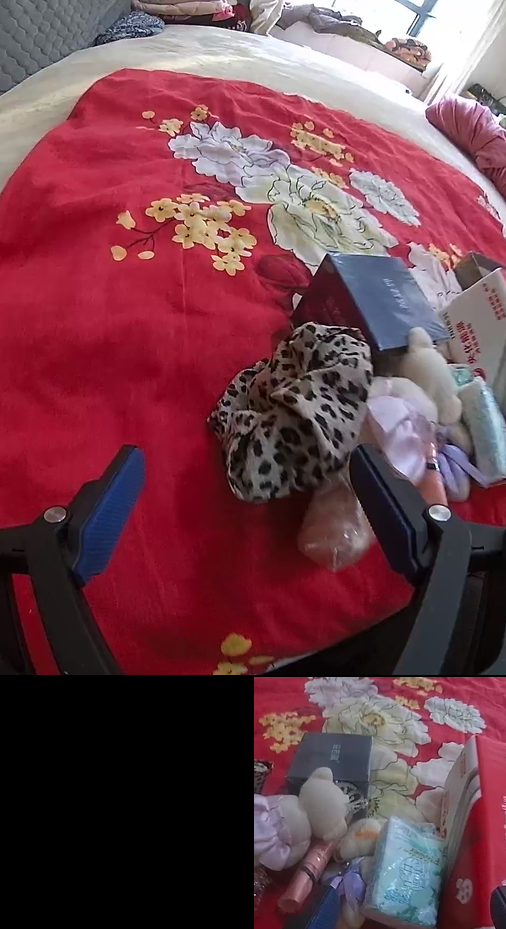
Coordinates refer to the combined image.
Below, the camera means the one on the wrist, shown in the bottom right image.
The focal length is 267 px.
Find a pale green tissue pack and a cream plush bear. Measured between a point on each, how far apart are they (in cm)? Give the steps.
Pale green tissue pack: pixel (407, 874), depth ≈ 18.0 cm
Cream plush bear: pixel (319, 805), depth ≈ 19.2 cm
Gap in the image plane ≈ 8.3 cm
Depth gap = 19.2 − 18.0 = 1.2 cm
Straight-line distance = √(gap in the image plane² + depth gap²) = √(8.3² + 1.2²) = 8.4 cm
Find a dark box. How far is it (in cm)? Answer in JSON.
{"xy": [332, 762], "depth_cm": 22.7}
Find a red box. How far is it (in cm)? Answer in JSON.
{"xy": [492, 835], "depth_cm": 17.5}
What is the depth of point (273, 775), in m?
0.278
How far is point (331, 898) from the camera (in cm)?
10.3
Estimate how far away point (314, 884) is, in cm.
18.3
